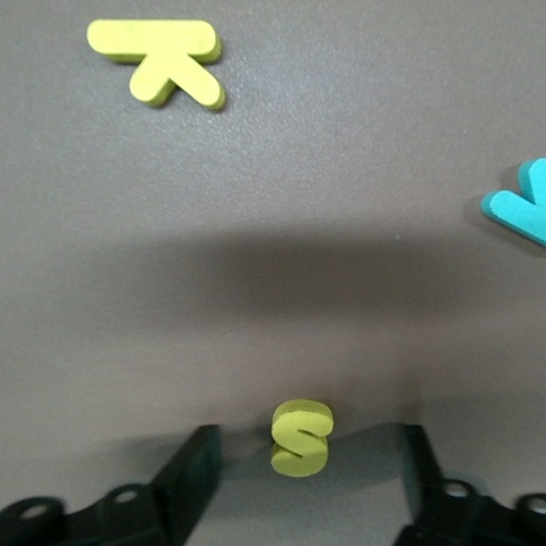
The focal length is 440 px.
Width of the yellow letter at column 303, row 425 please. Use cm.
Approximately 1.7 cm
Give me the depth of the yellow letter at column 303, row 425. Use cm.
Approximately 14.3 cm
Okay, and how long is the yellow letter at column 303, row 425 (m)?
Approximately 0.025 m
